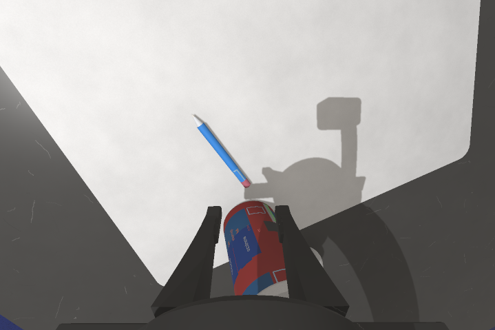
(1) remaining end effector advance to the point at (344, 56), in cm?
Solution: 15.2 cm ahead.
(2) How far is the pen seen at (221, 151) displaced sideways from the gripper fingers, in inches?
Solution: About 1.1 in to the left.
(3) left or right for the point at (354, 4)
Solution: Right, I think.
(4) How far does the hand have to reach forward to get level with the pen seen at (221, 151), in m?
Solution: It's 0.100 m.
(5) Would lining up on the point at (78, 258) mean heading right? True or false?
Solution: false
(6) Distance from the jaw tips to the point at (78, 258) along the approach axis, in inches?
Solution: I'd say 2.2 in.
